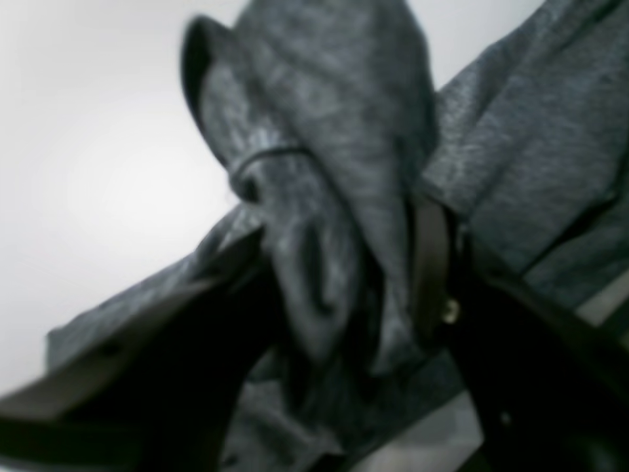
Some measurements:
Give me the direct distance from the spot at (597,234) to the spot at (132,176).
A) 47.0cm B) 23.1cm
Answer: B
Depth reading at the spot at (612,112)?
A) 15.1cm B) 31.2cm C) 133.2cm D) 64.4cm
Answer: A
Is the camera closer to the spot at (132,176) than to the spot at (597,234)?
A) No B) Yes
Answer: A
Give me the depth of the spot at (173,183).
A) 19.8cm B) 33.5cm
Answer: A
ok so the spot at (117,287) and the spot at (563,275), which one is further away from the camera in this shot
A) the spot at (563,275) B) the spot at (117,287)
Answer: B
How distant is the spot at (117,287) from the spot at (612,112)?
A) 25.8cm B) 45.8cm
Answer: A
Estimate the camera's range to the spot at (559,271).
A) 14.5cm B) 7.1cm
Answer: A
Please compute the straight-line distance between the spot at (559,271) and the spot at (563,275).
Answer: 0.3cm
